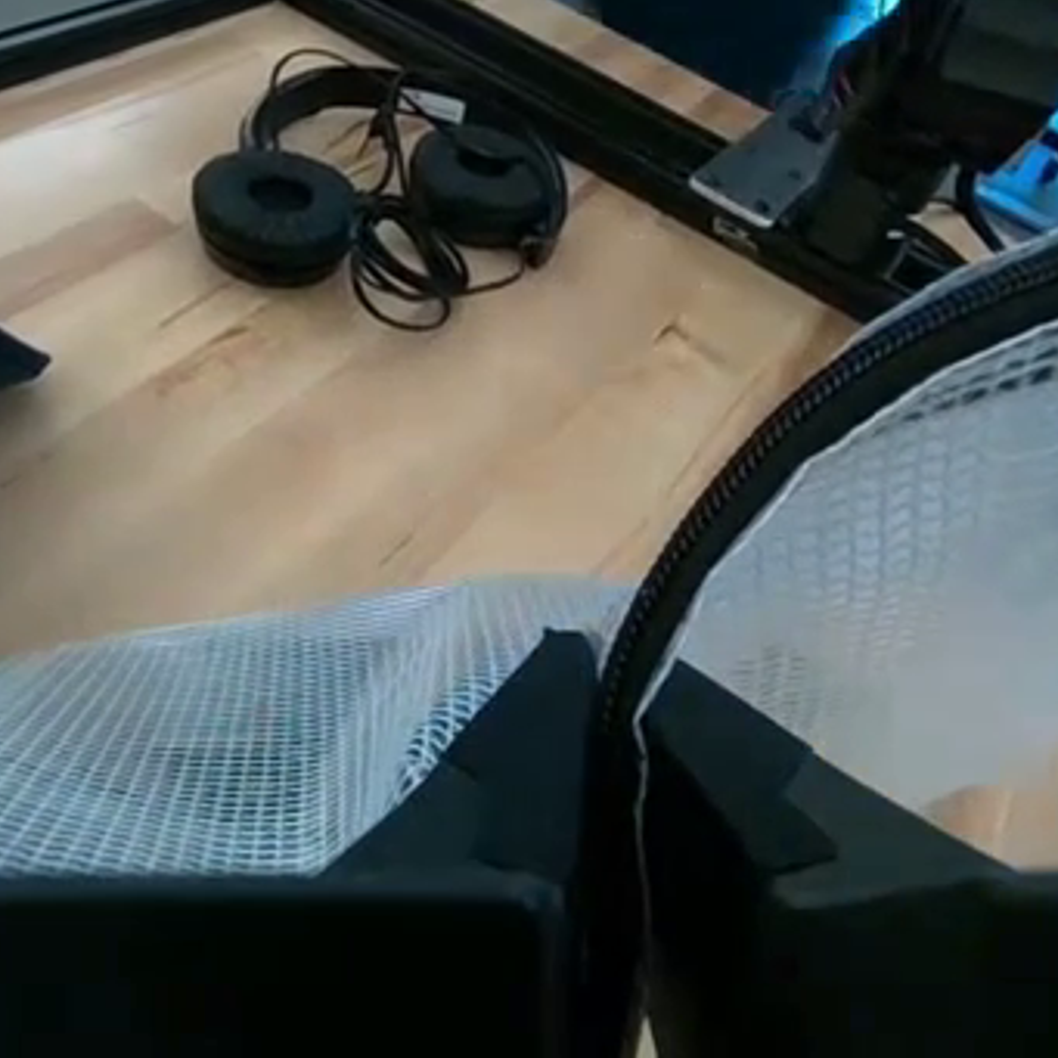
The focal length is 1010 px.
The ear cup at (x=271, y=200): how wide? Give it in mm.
66
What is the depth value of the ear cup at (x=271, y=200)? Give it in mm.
437
